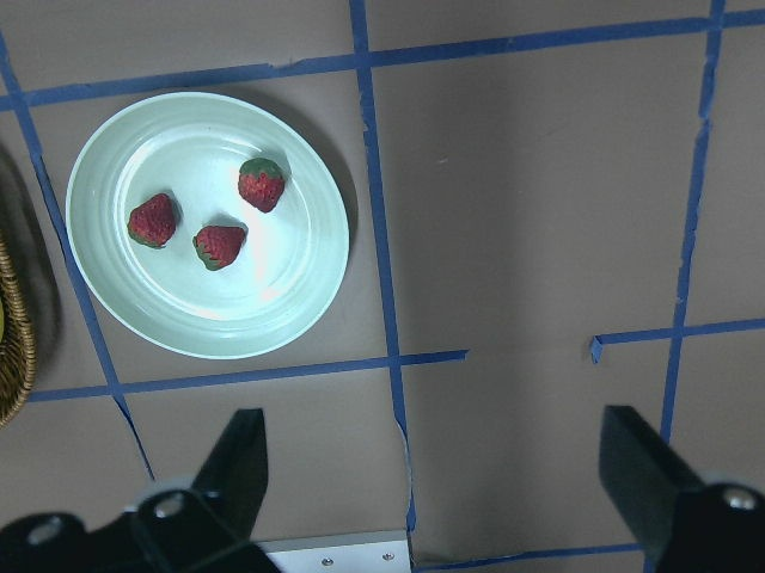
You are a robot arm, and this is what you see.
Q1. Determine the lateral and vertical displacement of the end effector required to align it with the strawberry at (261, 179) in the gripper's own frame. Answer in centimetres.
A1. left: 10.4 centimetres, up: 6.3 centimetres

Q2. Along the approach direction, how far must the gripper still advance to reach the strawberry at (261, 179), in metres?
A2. 0.231 metres

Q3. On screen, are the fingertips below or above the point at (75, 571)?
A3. above

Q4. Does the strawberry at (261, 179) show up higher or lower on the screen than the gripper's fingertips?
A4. higher

